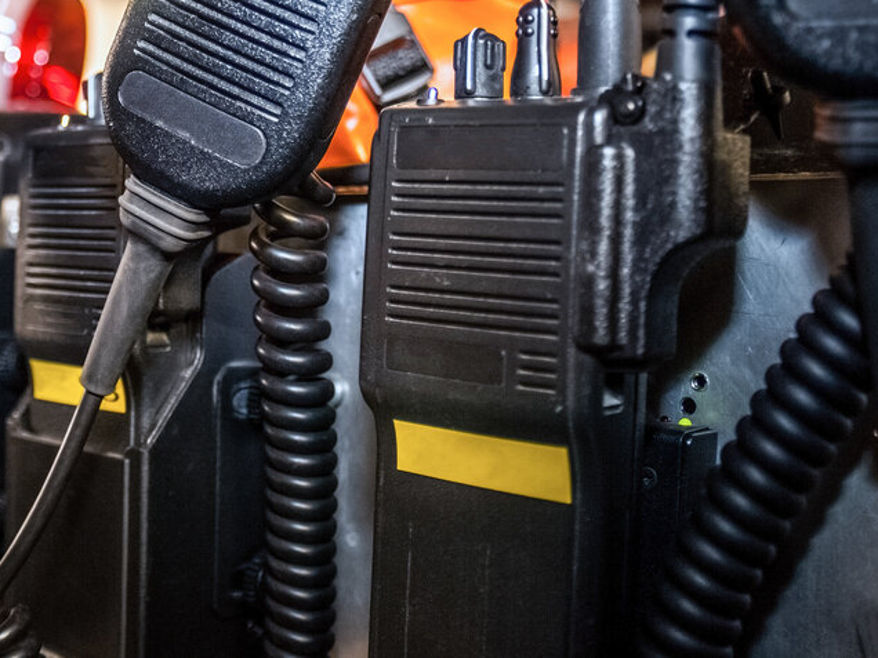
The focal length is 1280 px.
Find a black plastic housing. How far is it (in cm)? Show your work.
Pixel: (529, 346)
Edge pixels: (464, 650), (584, 98)
Size in the image = sqrt((584 - 464)^2 + (650 - 98)^2) = 565 px
Actual size: about 15.4 cm
Distance from the camera = focal length * actual size / size in the image = 1280 * 15.4 / 565 = 34.9 cm
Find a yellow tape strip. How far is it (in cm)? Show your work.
Pixel: (485, 461)
Edge pixels: (394, 443), (570, 479)
Size in the image = sqrt((570 - 394)^2 + (479 - 443)^2) = 180 px
Actual size: about 5.1 cm
Distance from the camera = focal length * actual size / size in the image = 1280 * 5.1 / 180 = 36.3 cm
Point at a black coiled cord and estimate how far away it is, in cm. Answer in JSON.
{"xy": [835, 382], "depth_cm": 31.7}
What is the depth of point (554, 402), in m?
0.34
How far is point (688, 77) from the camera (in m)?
0.33
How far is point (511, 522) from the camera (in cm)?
35.6
